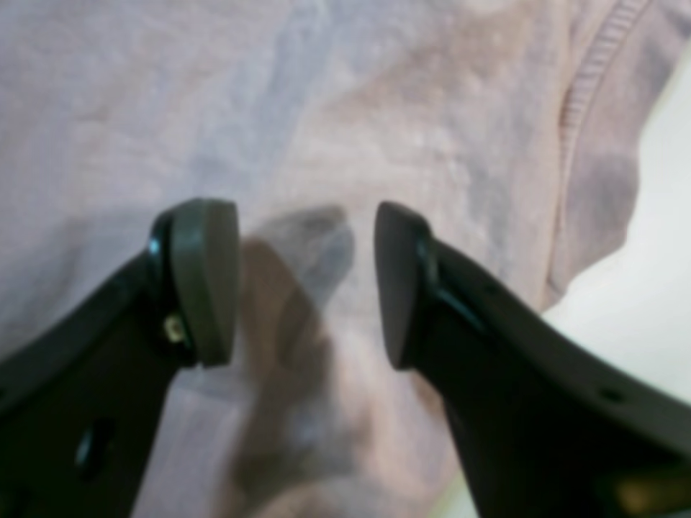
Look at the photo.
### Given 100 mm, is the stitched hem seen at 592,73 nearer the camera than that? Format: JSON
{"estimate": false}

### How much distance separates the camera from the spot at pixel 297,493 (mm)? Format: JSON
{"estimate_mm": 136}

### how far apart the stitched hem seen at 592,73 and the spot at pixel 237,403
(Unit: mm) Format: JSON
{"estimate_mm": 171}

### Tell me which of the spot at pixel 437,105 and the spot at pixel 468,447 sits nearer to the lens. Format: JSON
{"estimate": "spot at pixel 468,447"}

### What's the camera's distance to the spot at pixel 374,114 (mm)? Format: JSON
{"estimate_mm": 139}

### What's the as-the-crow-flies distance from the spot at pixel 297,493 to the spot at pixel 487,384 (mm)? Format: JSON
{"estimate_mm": 96}

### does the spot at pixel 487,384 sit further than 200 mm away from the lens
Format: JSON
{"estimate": false}

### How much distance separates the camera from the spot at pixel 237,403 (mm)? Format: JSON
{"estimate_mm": 134}

